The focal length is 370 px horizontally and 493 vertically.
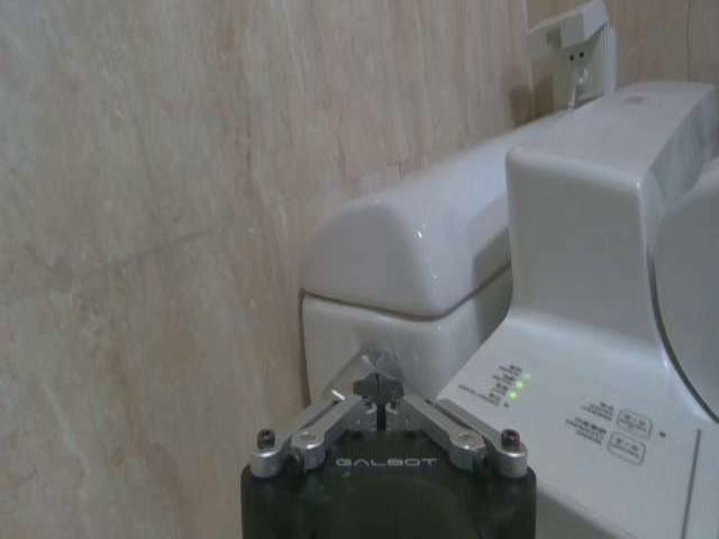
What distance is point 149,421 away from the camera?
278mm

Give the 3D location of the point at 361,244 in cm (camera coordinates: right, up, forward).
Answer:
(-0.3, 1.5, 25.6)

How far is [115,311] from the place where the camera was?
26.3 centimetres

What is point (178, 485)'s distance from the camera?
28.9 centimetres

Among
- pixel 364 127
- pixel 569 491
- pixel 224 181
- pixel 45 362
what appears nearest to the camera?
pixel 569 491

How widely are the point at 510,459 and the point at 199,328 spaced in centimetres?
26.1

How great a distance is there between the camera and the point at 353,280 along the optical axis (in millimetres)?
268

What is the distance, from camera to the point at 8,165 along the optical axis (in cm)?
22.5

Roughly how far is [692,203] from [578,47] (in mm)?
632

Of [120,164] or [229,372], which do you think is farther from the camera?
[229,372]

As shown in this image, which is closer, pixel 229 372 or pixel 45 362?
pixel 45 362

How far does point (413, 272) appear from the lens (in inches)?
9.14

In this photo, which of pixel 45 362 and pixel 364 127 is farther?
pixel 364 127

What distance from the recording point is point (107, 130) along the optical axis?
0.853ft

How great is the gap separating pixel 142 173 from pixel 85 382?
0.12m

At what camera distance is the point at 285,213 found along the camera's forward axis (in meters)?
0.36

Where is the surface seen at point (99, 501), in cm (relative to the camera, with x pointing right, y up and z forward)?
(-18.7, -12.1, 25.5)

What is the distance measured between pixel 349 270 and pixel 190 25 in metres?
0.20

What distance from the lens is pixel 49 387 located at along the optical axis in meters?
0.24

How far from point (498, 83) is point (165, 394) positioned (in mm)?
669

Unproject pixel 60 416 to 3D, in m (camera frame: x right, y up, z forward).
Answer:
(-0.203, -0.072, 0.242)

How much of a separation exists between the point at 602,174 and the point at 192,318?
291 mm

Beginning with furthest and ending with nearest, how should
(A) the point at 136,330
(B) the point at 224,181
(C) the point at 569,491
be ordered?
(B) the point at 224,181 → (A) the point at 136,330 → (C) the point at 569,491
